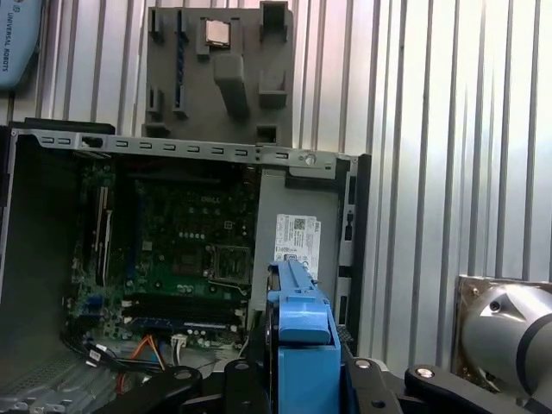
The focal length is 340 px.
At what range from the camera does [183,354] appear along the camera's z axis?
17.99 inches

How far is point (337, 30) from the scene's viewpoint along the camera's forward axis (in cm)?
49.9

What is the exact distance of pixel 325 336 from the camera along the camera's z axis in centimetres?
11.8

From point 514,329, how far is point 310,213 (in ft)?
0.992

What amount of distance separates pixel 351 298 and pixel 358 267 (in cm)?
3.0

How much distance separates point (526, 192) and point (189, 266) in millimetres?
497

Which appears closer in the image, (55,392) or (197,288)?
(55,392)

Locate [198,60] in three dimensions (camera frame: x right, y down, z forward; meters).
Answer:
(-0.107, -0.213, 0.484)

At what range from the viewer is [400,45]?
19.72 inches

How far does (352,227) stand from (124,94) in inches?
15.04

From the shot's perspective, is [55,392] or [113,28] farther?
[113,28]

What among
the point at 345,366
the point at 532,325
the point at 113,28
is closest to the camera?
the point at 345,366

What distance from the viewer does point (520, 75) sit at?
1.645 ft

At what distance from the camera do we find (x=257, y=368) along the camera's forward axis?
4.37 inches

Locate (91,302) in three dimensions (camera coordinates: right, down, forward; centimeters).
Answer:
(-24.5, 12.3, 45.7)

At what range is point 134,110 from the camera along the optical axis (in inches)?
19.28

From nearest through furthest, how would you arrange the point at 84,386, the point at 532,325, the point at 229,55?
the point at 229,55
the point at 84,386
the point at 532,325

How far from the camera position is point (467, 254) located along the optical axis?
49.3cm

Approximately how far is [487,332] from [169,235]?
17.24 inches

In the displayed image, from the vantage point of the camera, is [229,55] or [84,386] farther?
[84,386]

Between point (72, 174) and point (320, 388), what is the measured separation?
0.456 meters

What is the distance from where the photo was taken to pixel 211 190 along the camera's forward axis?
46.8 cm

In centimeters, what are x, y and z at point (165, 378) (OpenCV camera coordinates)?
(-3.3, 5.1, 10.4)
